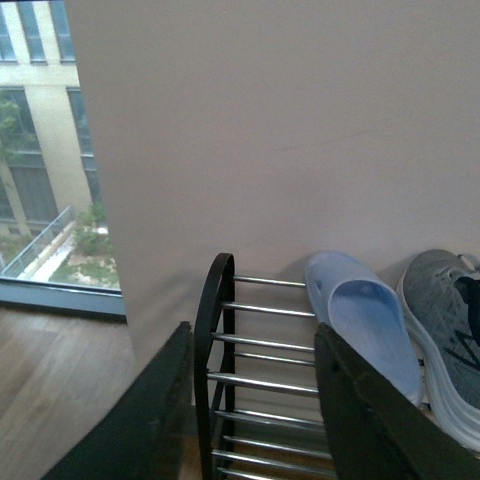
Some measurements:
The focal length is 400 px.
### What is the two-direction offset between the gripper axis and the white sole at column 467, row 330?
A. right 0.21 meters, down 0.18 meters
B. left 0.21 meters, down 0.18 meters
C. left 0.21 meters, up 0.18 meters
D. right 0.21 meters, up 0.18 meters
A

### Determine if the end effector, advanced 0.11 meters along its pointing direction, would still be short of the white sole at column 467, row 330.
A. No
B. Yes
B

